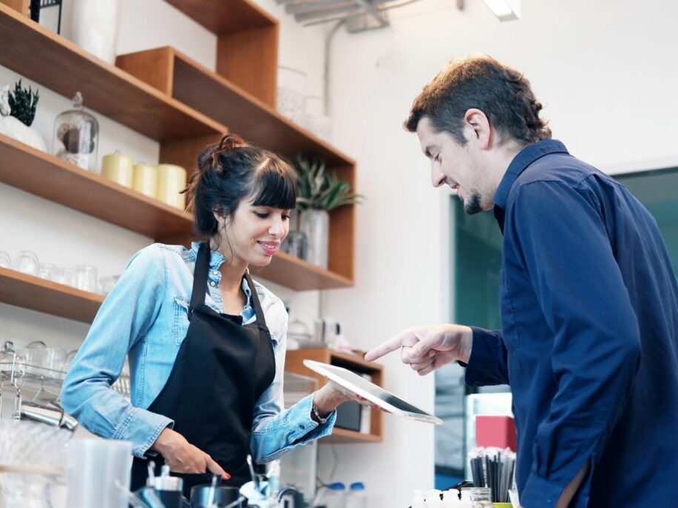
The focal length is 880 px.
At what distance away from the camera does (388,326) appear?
4.72 metres

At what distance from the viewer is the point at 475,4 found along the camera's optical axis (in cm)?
483

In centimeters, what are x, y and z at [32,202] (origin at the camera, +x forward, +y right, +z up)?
(320, -111, 19)

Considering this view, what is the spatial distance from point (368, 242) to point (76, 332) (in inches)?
77.0

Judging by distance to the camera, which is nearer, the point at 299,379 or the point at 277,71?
the point at 299,379

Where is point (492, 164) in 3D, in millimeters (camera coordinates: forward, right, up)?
(1597, 278, 163)

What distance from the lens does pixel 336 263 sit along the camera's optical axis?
186 inches

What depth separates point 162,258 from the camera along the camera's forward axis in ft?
6.51

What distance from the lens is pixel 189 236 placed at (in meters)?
3.58

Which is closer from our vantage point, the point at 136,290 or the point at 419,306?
the point at 136,290

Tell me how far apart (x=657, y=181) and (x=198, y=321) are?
9.80 ft

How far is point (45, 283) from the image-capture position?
2847 millimetres

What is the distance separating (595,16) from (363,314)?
196 cm

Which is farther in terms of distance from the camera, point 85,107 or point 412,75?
point 412,75

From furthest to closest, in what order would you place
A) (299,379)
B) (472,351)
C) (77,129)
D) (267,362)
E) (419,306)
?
(419,306)
(299,379)
(77,129)
(267,362)
(472,351)

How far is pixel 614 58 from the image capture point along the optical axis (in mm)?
4410

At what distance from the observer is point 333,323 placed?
445 cm

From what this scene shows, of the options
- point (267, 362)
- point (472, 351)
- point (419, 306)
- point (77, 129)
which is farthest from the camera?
point (419, 306)

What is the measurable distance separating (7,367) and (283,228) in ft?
3.44

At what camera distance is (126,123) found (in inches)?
143

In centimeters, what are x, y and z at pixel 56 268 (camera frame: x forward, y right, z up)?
(301, -96, -5)

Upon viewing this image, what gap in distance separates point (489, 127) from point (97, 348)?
91 centimetres

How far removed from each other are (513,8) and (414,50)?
124 centimetres
